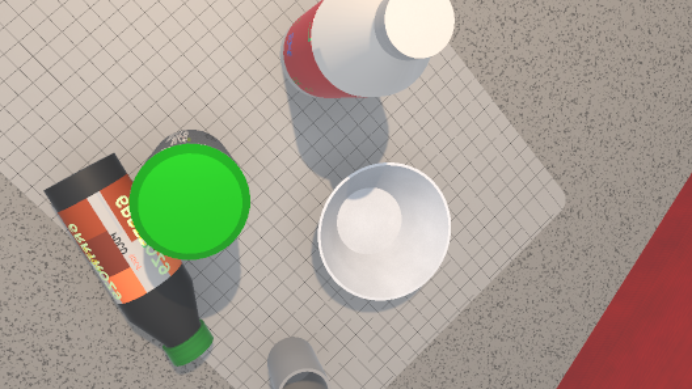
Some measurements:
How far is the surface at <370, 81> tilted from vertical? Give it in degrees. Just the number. 26
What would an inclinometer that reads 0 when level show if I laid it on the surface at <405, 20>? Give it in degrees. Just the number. 0
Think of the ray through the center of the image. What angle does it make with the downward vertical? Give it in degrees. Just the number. 18
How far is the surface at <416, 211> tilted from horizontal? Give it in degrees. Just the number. 59
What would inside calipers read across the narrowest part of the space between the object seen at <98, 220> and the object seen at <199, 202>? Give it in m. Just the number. 0.007
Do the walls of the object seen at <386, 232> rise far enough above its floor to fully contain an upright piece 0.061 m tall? no
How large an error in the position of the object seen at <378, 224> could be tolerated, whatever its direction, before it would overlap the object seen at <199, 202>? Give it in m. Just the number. 0.059
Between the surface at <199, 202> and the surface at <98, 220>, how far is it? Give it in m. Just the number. 0.107
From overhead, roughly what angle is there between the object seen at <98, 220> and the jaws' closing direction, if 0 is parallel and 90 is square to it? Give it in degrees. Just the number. 61
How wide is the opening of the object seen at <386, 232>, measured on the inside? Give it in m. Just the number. 0.090
